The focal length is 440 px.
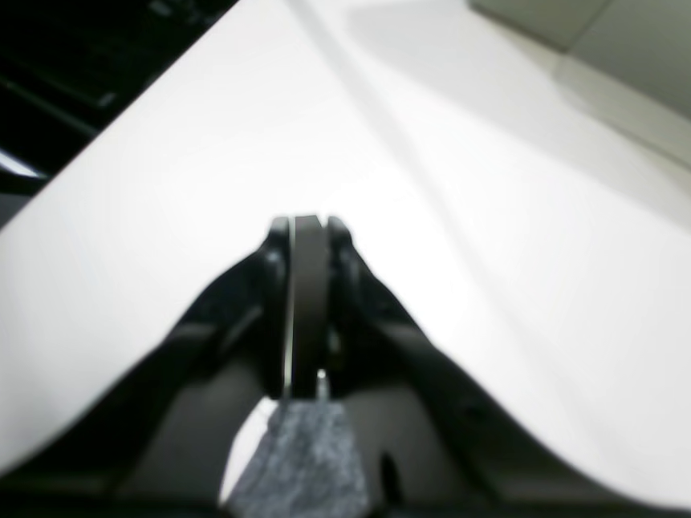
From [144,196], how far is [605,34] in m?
0.403

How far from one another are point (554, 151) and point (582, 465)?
24.1 centimetres

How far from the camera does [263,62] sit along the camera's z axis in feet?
1.158

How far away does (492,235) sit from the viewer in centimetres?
32.7

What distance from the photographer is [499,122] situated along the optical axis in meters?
0.383

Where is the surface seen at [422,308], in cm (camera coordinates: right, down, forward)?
(4.8, 3.2, 28.7)

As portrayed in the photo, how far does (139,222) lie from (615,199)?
1.186 feet

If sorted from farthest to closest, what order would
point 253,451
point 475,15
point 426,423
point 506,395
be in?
1. point 475,15
2. point 506,395
3. point 253,451
4. point 426,423

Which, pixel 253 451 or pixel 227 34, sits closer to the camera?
pixel 253 451

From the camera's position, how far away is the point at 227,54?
34.8 centimetres

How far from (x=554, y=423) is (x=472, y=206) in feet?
0.506

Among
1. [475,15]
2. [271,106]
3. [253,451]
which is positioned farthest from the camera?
[475,15]

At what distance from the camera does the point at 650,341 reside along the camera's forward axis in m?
0.318

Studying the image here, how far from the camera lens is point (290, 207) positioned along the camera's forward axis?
297mm

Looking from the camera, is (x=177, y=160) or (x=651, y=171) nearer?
(x=177, y=160)

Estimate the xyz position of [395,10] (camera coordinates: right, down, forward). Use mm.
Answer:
(45, -234, 423)

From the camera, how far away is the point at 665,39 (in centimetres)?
38.4

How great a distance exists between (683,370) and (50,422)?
1.287 feet

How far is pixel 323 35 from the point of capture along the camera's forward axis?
1.260 feet

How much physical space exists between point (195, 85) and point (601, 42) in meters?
0.349

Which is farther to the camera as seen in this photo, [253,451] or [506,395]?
[506,395]

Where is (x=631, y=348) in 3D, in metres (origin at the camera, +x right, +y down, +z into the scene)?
(0.190, 0.060, 0.311)

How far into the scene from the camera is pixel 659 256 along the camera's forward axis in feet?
1.168
